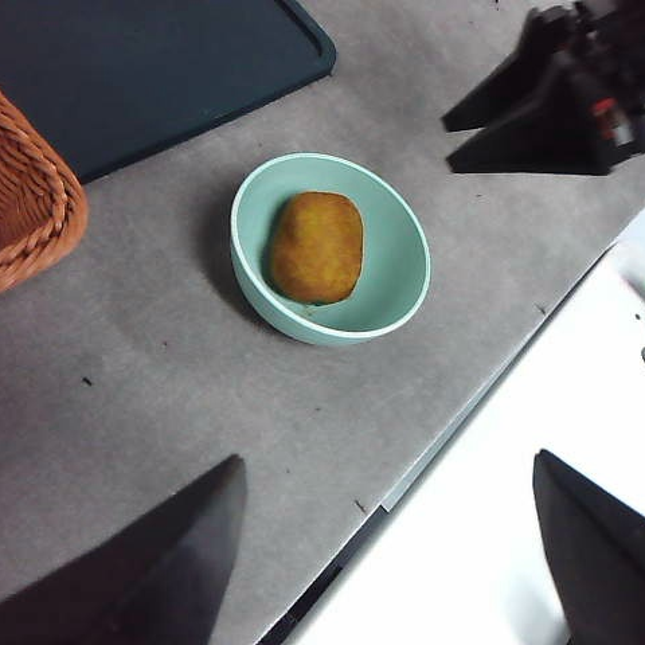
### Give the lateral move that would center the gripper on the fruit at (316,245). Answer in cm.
left: 4.5

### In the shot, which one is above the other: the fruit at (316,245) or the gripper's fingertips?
the fruit at (316,245)

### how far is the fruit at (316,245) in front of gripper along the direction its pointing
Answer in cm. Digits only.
24.1

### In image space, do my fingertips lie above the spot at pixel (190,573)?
yes

